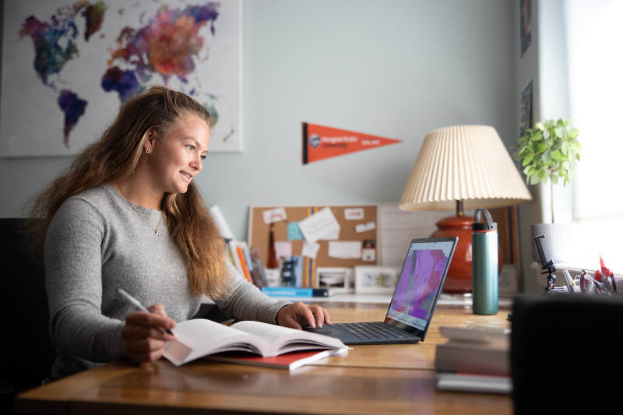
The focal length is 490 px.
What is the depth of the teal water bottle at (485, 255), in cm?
127.9
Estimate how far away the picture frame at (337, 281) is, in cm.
219.5
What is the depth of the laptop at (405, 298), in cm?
103.7
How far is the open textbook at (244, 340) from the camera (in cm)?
79.0
